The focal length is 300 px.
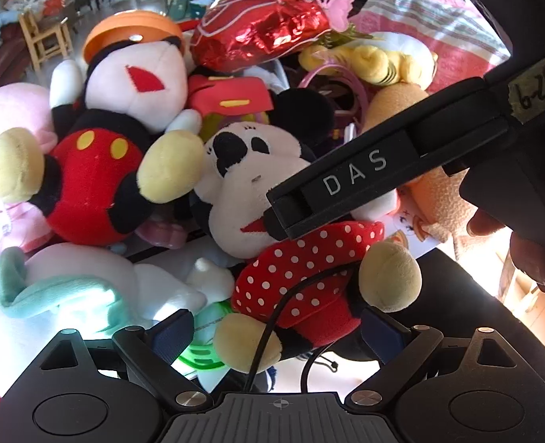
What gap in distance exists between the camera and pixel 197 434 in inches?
1.84

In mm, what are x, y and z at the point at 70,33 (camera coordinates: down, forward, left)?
(-1597, 1679, 1674)

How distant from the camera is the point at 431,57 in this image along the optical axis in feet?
0.93

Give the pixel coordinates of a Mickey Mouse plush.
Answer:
[106,130]

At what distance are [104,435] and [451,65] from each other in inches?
20.86

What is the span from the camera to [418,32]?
1.263 ft

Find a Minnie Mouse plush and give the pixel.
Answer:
(250, 177)

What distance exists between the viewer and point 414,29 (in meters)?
0.39

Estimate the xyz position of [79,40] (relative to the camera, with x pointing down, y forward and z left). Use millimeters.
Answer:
(-1735, 1974, 1807)

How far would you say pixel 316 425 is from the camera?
50 millimetres

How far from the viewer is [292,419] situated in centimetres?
5.2

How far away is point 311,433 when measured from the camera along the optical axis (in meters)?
0.05

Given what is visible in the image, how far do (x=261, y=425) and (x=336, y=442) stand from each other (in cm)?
1.6

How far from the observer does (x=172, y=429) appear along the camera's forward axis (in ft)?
0.16
